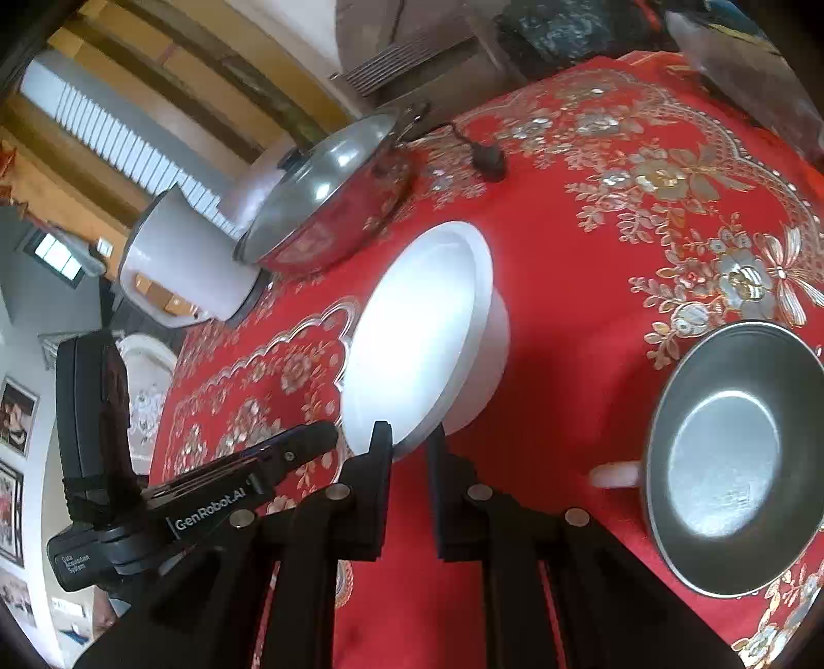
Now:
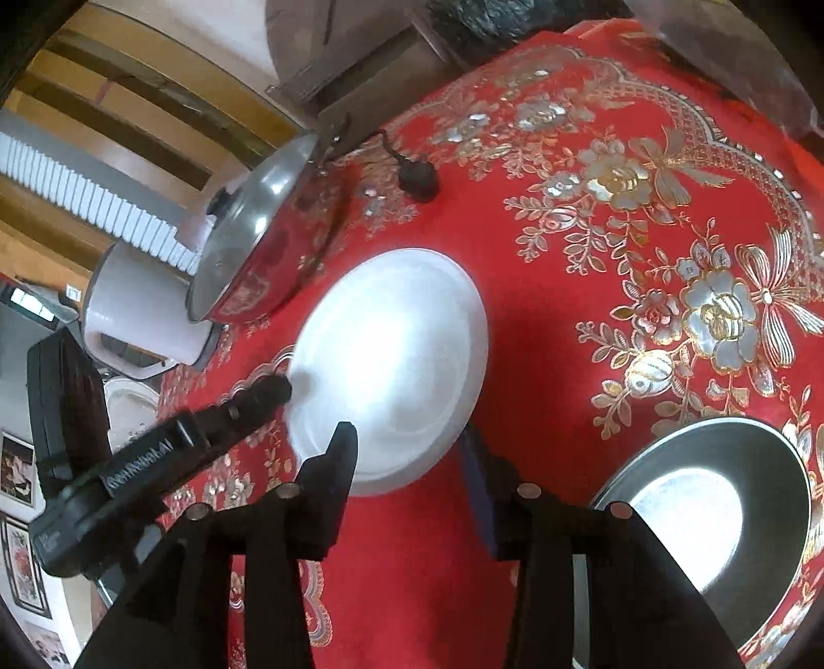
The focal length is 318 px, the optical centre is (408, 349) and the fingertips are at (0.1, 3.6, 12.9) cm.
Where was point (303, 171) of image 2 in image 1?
[382, 143]
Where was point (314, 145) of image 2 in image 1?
[393, 123]
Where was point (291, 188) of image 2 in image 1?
[364, 158]
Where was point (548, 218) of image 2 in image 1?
[604, 201]
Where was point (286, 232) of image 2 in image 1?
[356, 194]
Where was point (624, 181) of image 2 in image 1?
[666, 180]
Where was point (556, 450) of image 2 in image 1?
[616, 378]
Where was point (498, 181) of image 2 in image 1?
[560, 170]
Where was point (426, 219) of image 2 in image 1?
[493, 196]
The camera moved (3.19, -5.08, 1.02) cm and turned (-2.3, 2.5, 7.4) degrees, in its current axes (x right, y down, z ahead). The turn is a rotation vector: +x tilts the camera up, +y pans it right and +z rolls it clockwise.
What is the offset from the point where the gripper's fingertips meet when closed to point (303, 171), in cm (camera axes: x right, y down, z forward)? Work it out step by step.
Same point in image 1: (382, 143)
Lens distortion: too large to triangulate
Depth by eye ≈ 22.9 cm
Right of the camera ≈ -8.9 cm
Down from the camera ≈ -15.1 cm
From the fingertips = (right, down, depth) - fingertips = (-8.9, -15.1, 22.9) - (0.1, 3.6, 12.9) = (-9.0, -18.7, 10.0) cm
Between the fingers? no
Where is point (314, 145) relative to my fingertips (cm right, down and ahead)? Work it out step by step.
Same point in image 1: (393, 123)
Lens distortion: too large to triangulate
Depth by eye ≈ 24.1 cm
Right of the camera ≈ -8.7 cm
Down from the camera ≈ -18.8 cm
From the fingertips = (right, down, depth) - fingertips = (-8.7, -18.8, 24.1) - (0.1, 3.6, 12.9) = (-8.8, -22.4, 11.2) cm
Between the fingers? no
